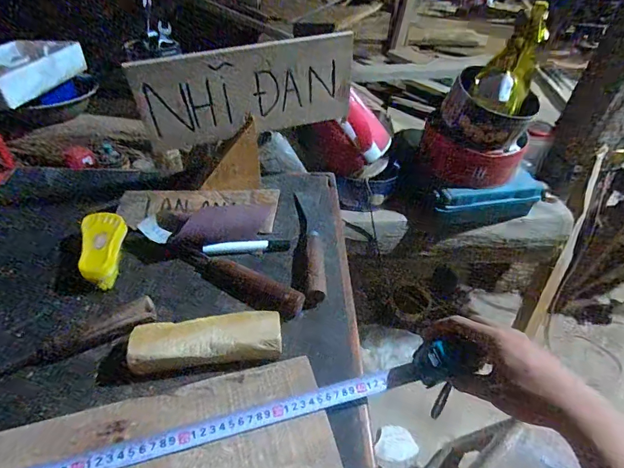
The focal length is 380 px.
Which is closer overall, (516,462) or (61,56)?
(516,462)

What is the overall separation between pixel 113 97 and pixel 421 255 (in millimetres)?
975

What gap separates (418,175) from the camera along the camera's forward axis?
2.971 feet

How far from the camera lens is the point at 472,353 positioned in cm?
39.1

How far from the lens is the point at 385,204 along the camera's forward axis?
3.051 ft

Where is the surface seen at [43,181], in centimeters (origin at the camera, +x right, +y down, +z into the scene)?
(-50.8, -10.0, 71.5)

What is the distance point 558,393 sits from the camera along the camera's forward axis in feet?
1.088

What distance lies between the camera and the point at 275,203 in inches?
25.82

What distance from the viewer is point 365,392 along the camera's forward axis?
0.442 meters

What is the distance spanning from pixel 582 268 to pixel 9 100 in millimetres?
1668

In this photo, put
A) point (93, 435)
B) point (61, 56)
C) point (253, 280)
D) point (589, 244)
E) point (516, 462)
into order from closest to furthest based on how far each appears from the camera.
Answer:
point (93, 435), point (253, 280), point (516, 462), point (61, 56), point (589, 244)

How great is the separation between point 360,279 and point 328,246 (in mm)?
360

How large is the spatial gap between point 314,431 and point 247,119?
0.479 metres

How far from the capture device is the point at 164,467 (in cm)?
37.2

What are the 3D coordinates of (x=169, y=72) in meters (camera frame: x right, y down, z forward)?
(-0.202, -0.229, 0.537)

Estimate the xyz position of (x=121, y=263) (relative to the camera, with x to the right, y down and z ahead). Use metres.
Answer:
(-0.279, 0.044, 0.553)

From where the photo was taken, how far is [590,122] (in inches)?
37.37

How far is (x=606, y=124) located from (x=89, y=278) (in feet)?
3.808

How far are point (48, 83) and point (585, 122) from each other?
132.2 centimetres

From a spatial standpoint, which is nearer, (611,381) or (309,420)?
(309,420)

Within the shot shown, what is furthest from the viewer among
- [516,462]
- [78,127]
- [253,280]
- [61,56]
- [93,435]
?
[78,127]

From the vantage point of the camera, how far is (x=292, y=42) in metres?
0.574

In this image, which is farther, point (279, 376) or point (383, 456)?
point (383, 456)
